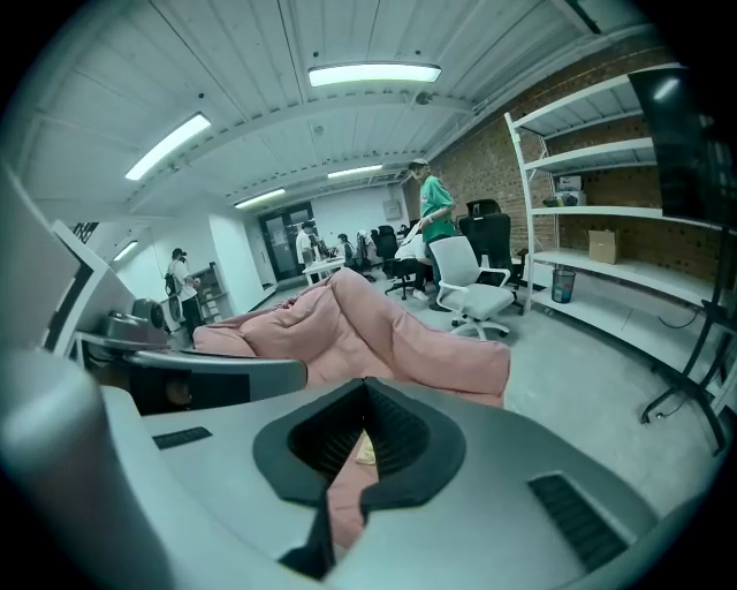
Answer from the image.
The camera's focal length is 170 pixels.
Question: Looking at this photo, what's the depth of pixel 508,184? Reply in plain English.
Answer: About 1.76 m.

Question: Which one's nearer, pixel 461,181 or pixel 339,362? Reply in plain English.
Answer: Closer: pixel 339,362

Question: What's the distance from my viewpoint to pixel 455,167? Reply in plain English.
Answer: I'd say 2.63 m.

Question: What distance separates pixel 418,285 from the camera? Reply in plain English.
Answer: Its depth is about 2.53 m.

